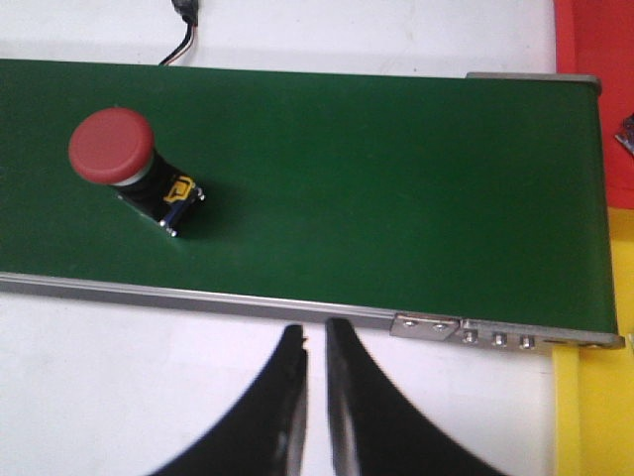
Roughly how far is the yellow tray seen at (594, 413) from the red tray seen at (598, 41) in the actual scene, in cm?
27.4 cm

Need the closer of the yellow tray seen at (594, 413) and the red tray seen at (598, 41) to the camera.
the yellow tray

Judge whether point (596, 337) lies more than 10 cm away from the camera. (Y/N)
Y

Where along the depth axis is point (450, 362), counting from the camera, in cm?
31.1 cm

